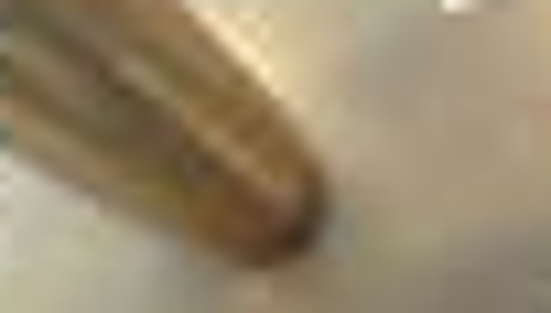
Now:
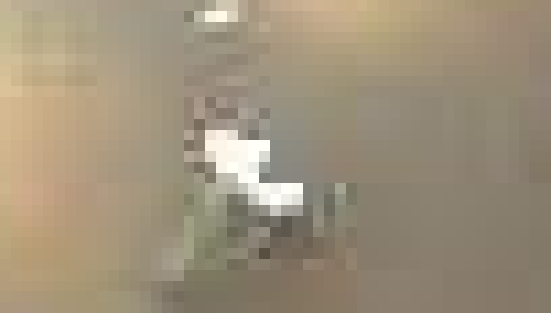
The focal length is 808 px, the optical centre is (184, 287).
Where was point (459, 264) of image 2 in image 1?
out of view
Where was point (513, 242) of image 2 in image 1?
out of view
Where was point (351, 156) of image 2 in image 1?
out of view
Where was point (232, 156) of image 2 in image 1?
out of view
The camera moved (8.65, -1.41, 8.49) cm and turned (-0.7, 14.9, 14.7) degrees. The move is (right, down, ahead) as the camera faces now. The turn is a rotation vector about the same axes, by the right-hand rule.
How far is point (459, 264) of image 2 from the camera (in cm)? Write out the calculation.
In image 1: out of view, so can't triangulate
Depth by eye ≈ 25.2 cm
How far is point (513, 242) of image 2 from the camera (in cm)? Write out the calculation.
In image 1: out of view, so can't triangulate
Depth by eye ≈ 24.6 cm
